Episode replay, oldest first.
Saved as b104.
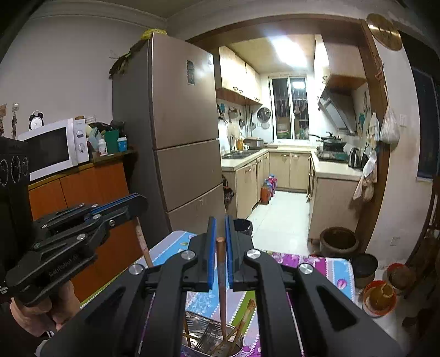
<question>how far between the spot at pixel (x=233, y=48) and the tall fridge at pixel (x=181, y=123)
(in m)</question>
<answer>Around 1.72 meters.</answer>
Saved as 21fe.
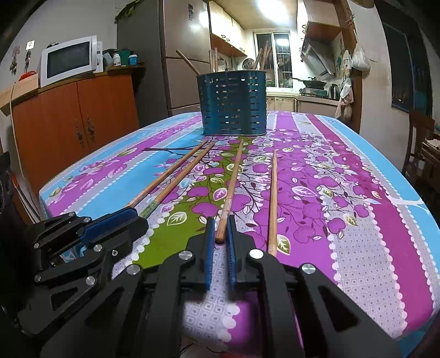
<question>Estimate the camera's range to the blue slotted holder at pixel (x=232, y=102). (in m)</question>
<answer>Around 0.31 meters.</answer>
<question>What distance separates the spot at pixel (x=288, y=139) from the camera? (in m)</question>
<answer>Around 0.31 meters.</answer>
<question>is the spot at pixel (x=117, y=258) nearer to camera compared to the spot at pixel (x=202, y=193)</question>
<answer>Yes.</answer>
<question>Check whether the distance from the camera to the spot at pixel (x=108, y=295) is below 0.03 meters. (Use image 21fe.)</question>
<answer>No.</answer>
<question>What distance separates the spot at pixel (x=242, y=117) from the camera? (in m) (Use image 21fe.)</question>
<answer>Around 0.32 meters.</answer>
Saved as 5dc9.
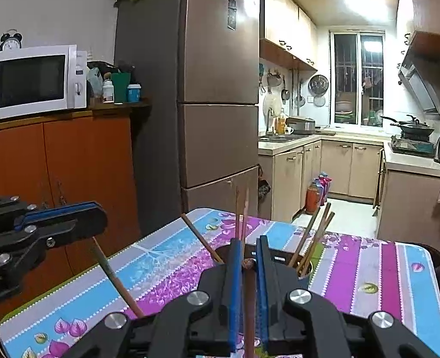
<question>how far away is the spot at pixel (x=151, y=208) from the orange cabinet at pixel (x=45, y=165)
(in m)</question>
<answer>Around 0.58 meters.</answer>
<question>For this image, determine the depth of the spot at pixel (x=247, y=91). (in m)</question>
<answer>Around 1.29 meters.</answer>
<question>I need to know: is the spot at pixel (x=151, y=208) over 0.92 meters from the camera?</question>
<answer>Yes.</answer>
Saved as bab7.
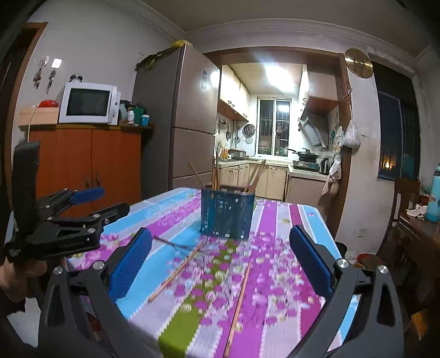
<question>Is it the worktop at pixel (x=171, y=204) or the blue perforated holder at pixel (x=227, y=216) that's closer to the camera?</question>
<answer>The blue perforated holder.</answer>
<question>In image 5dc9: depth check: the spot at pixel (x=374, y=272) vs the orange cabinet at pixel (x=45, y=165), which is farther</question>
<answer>The orange cabinet at pixel (x=45, y=165).</answer>
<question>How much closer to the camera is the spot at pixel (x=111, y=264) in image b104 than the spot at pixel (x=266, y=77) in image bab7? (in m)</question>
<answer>1.67 meters.</answer>
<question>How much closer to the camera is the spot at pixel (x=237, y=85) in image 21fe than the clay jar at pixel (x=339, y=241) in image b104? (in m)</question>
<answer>0.89 meters.</answer>
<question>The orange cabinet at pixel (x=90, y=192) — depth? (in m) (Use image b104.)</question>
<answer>Around 0.69 meters.</answer>
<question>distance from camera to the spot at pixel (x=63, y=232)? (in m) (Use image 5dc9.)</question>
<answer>Around 0.12 meters.</answer>
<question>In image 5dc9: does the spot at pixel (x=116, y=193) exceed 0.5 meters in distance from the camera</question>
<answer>Yes.</answer>
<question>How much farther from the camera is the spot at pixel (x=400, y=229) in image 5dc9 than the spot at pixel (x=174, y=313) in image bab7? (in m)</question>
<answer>1.22 meters.</answer>
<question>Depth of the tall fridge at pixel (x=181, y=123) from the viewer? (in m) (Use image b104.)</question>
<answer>Around 0.89 meters.</answer>
